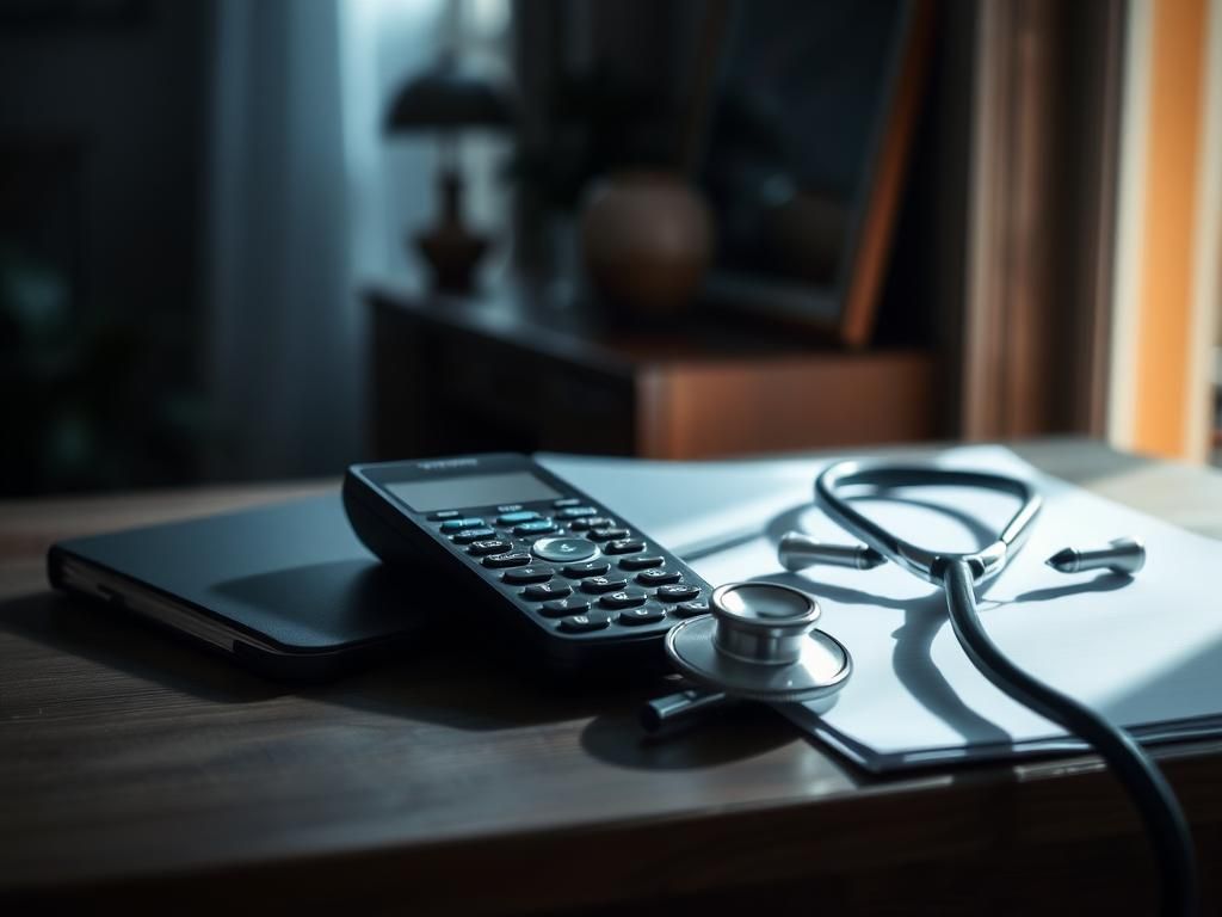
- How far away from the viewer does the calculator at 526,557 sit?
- Along the camera's viewing axis, the calculator at 526,557 is 57.9 centimetres out.
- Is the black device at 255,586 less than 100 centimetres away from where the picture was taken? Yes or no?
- yes
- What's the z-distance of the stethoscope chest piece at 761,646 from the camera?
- In camera coordinates, the stethoscope chest piece at 761,646 has a depth of 52.0 centimetres.
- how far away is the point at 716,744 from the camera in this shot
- The range from the camera to the point at 716,744 is 50.4 centimetres.
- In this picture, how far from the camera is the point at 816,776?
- The point at 816,776 lies at roughly 48.7 centimetres from the camera.
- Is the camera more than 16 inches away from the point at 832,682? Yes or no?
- yes
